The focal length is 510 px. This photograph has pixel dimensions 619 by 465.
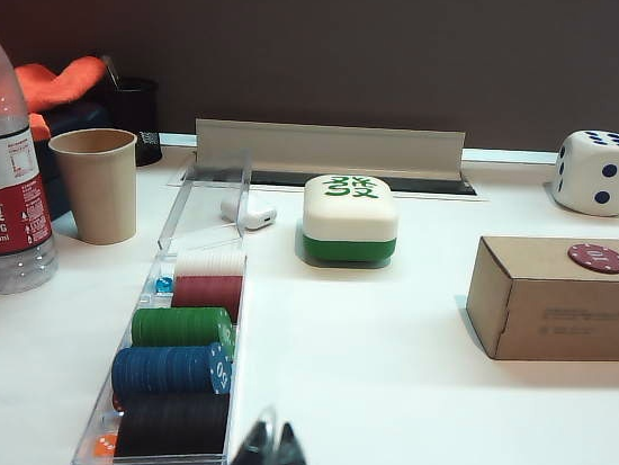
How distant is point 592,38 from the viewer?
669 millimetres

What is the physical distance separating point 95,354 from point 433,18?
570 mm

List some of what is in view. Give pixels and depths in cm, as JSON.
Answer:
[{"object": "paper cup", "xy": [95, 181], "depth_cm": 46.2}, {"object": "box", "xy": [582, 305], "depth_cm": 34.6}, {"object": "white-and-green case", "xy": [349, 217], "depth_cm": 44.8}]

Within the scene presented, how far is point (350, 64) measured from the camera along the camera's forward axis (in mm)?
703

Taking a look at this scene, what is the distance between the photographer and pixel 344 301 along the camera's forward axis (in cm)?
42.5

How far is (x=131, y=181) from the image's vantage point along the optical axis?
19.25 inches

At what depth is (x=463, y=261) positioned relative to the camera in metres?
0.49

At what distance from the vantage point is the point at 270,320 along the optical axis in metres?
0.40

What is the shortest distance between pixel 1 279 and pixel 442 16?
1.912ft

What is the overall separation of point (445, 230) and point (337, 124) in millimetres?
270

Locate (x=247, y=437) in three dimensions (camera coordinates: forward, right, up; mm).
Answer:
(295, -36, -118)

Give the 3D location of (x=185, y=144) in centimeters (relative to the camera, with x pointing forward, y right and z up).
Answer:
(77.5, -18.7, 13.2)

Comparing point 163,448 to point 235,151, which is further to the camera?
point 235,151

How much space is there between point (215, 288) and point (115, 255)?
0.16 metres

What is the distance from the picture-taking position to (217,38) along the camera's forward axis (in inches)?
27.42

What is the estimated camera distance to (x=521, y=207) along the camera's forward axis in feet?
2.01

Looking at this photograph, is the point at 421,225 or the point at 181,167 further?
the point at 181,167

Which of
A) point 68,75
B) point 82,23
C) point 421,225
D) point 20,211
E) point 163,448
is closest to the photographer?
point 163,448
